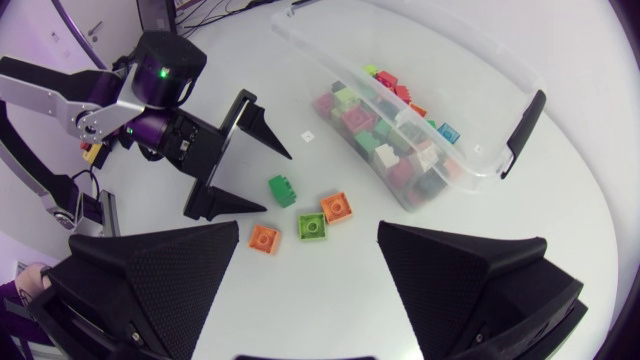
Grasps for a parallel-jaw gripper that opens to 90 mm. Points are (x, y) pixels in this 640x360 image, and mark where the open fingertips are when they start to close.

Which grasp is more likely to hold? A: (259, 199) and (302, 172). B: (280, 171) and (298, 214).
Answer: A

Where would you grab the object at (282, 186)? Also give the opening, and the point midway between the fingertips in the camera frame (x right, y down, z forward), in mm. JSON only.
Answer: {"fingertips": [[270, 201], [300, 185]], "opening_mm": 46, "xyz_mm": [-35, 34, 307]}

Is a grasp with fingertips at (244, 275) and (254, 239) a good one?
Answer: No

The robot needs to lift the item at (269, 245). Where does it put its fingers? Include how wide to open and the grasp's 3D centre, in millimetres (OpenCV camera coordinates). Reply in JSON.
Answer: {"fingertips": [[261, 260], [274, 223]], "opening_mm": 52, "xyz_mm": [-55, 95, 281]}

